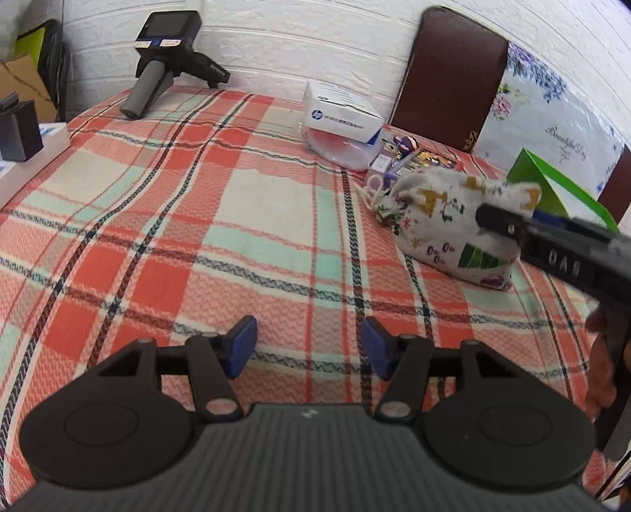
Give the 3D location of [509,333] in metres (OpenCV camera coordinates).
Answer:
(0.166, 0.065, 0.195)

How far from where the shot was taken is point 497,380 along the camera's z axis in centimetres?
6.2

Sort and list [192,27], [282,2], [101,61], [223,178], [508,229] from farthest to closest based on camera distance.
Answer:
[101,61]
[282,2]
[192,27]
[223,178]
[508,229]

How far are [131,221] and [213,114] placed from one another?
225mm

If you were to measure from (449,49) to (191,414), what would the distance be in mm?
559

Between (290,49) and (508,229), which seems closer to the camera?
(508,229)

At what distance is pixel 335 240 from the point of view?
22.8cm

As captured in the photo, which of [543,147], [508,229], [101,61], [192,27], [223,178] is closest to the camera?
[508,229]

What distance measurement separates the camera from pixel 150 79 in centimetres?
31.0

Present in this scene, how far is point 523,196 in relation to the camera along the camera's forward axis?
0.175 metres

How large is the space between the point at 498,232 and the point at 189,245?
0.713 ft

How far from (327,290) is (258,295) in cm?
4.6

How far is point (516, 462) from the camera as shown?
36mm

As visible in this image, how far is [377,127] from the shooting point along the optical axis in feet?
0.885

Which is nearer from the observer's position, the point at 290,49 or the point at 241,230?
the point at 241,230

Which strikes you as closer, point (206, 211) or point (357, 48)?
point (206, 211)

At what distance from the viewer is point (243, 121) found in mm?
345

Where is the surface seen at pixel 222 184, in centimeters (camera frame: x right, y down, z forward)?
(-7.4, -6.1, 24.5)

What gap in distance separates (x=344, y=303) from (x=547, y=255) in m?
0.130

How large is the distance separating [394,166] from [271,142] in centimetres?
13.9

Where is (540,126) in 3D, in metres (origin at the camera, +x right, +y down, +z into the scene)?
(0.471, -0.261, 0.416)

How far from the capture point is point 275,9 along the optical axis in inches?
14.08

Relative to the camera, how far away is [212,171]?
25.6 cm
